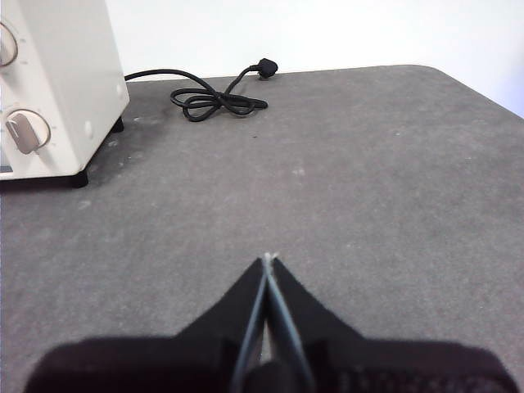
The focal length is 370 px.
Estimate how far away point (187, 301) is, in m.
0.27
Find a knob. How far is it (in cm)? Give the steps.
Location: (29, 131)
Edges: (18, 110), (39, 147)
Size in pixels = √((39 - 18)² + (147 - 110)²) = 43 px
Physical size ≈ 3.6 cm
Distance from the camera = focal length × physical size / size in pixels = 370 × 3.6 / 43 = 31.0 cm
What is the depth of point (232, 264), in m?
0.29
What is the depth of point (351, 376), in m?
0.05
